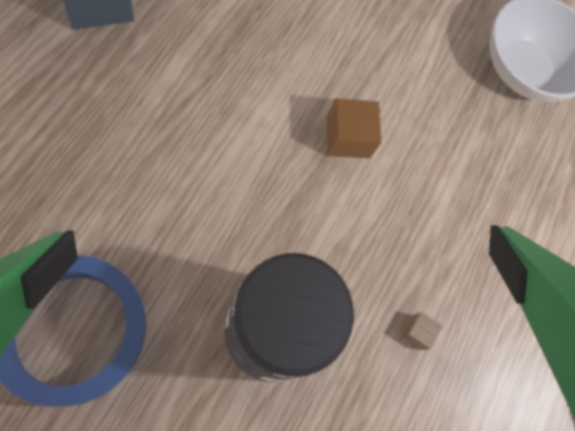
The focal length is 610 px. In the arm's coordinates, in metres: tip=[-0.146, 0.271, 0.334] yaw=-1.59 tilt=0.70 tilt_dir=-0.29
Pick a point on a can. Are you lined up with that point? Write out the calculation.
Can: at (289, 319)
Spot straight below the gripper: (221, 343)
Gap right in the picture ≈ 0.034 m
Gap up in the picture ≈ 0.005 m
Picture right, in the arm's axes = (cos(yaw), sin(yaw)) = (cos(-1.59), sin(-1.59)) = (-0.019, -1.000)
Picture up, in the arm's axes = (-sin(yaw), cos(yaw)) = (1.000, -0.019)
Move = gap right × picture right + gap up × picture up = 0.034 × (-0.019, -1.000) + 0.005 × (1.000, -0.019) = (0.004, -0.034) m
New position = tip + move = (-0.146, 0.271) + (0.004, -0.034) = (-0.142, 0.237) m
Distance to move = √(0.004² + (-0.034)²) = 0.034 m
Lined up (within 0.02 m)? 0.034 ≥ 0.02, so no
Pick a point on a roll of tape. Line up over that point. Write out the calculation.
Roll of tape: at (111, 374)
Spot straight below the gripper: (221, 343)
Gap right in the picture ≈ -0.073 m
Gap up in the picture ≈ -0.023 m
Picture right, in the arm's axes = (cos(yaw), sin(yaw)) = (cos(-1.59), sin(-1.59)) = (-0.019, -1.000)
Picture up, in the arm's axes = (-sin(yaw), cos(yaw)) = (1.000, -0.019)
Move = gap right × picture right + gap up × picture up = -0.073 × (-0.019, -1.000) + (-0.023) × (1.000, -0.019) = (-0.022, 0.073) m
New position = tip + move = (-0.146, 0.271) + (-0.022, 0.073) = (-0.168, 0.344) m
Distance to move = √((-0.022)² + 0.073²) = 0.076 m
Already lined up (within 0.02 m)? 0.076 ≥ 0.02, so no
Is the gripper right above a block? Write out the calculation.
Block: at (422, 331)
Spot straight below the gripper: (221, 343)
Gap right in the picture ≈ 0.152 m
Gap up in the picture ≈ 0.008 m
Picture right, in the arm's axes = (cos(yaw), sin(yaw)) = (cos(-1.59), sin(-1.59)) = (-0.019, -1.000)
Picture up, in the arm's axes = (-sin(yaw), cos(yaw)) = (1.000, -0.019)
Move = gap right × picture right + gap up × picture up = 0.152 × (-0.019, -1.000) + 0.008 × (1.000, -0.019) = (0.005, -0.152) m
New position = tip + move = (-0.146, 0.271) + (0.005, -0.152) = (-0.141, 0.119) m
Distance to move = √(0.005² + (-0.152)²) = 0.152 m
Lined up (within 0.02 m)? 0.152 ≥ 0.02, so no
